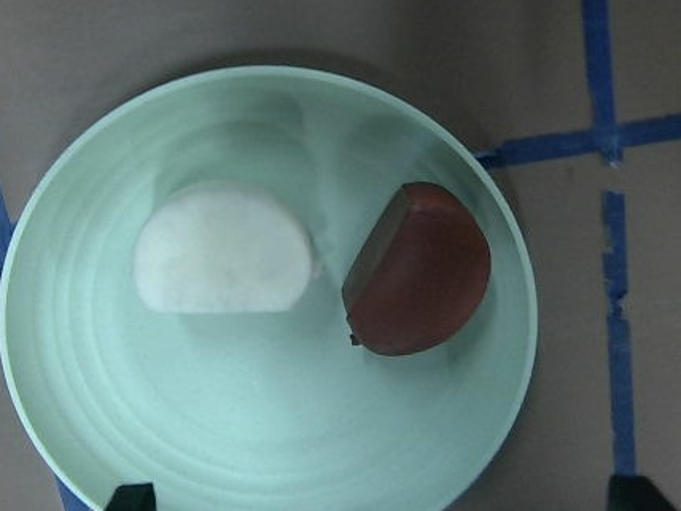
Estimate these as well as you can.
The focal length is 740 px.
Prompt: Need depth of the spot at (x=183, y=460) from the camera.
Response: Roughly 0.307 metres.

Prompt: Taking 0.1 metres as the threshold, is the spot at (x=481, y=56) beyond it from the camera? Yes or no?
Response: yes

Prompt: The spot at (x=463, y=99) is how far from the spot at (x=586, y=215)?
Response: I'd say 0.069 metres.

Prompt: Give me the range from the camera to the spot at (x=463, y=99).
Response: 0.280 metres from the camera.

